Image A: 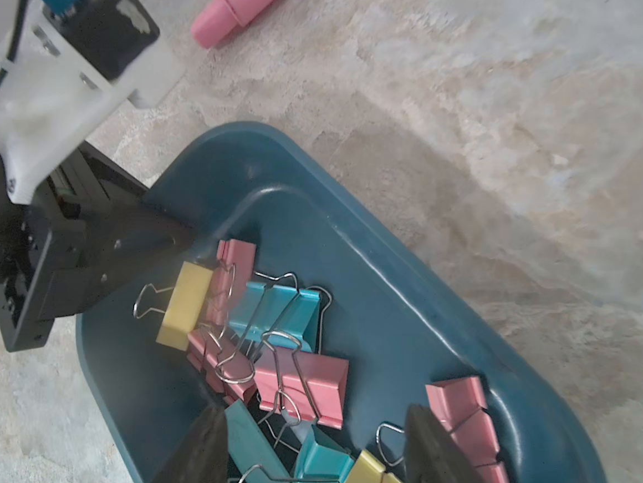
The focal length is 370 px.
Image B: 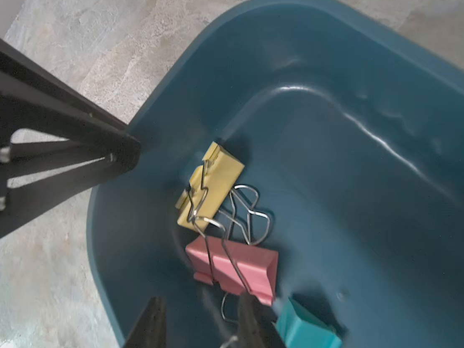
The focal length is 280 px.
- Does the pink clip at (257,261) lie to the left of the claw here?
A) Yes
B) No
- B
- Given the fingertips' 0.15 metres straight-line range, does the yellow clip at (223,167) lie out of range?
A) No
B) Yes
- A
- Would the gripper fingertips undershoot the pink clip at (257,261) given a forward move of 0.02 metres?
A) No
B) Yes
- B
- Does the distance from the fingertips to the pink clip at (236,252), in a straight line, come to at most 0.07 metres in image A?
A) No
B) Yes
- A
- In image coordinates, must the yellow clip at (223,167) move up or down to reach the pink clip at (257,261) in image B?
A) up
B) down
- B
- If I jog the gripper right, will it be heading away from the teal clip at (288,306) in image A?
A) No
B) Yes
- B
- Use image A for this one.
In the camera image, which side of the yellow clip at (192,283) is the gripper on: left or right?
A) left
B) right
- B
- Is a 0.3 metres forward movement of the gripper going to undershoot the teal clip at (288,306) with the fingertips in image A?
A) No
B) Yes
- A
